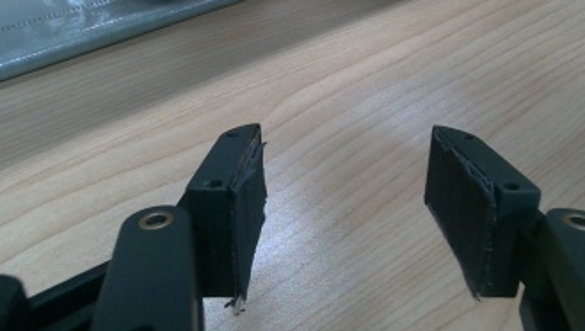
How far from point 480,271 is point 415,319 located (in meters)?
0.072

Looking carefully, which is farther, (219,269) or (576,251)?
(219,269)

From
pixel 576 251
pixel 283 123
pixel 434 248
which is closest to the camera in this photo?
pixel 576 251

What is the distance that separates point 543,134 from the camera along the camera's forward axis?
194mm

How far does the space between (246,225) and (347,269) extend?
0.237 feet

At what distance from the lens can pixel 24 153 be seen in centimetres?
16.4

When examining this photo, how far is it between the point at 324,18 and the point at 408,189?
114mm

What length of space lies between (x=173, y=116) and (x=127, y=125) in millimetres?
20

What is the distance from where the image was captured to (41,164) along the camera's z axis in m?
0.162

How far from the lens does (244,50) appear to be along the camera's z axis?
0.203 meters

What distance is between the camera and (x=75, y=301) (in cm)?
7.2

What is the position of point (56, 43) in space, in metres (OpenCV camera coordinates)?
(-0.110, -0.057, 0.187)

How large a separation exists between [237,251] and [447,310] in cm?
10.1

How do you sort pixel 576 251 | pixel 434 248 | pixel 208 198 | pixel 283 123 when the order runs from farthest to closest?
pixel 283 123 → pixel 434 248 → pixel 208 198 → pixel 576 251

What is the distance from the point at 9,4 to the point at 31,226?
0.121m

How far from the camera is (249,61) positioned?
200 millimetres

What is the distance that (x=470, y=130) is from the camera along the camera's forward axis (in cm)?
19.1

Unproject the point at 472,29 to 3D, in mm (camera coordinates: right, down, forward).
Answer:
(112, -85, 231)

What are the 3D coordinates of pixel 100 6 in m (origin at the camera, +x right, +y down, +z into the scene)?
(-0.098, -0.082, 0.204)

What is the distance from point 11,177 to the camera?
158mm

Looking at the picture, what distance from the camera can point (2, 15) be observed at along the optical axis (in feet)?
0.640

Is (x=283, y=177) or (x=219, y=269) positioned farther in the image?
(x=283, y=177)

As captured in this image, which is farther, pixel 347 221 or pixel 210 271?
pixel 347 221
